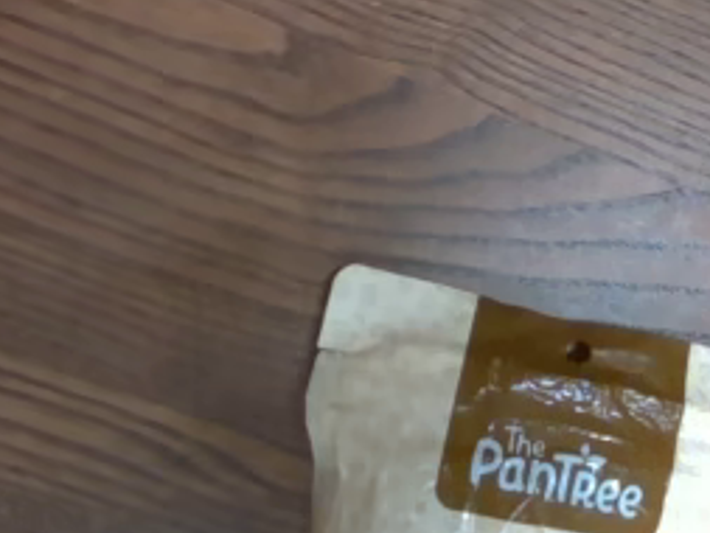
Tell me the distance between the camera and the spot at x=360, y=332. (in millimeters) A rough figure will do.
It's 279 mm away.

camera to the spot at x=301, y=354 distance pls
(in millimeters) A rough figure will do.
That's 295 mm.

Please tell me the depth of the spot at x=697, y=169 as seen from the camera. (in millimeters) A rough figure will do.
Close to 288 mm.

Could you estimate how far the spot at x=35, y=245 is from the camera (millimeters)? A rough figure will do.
Approximately 300 mm.

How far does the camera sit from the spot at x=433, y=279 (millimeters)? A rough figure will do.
292 mm from the camera.

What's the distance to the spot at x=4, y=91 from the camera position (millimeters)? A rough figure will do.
It's roughly 301 mm from the lens.

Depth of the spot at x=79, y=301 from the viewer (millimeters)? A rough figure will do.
I'd estimate 299 mm.

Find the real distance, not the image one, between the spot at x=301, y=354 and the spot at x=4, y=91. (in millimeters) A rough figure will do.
About 118 mm, straight-line.

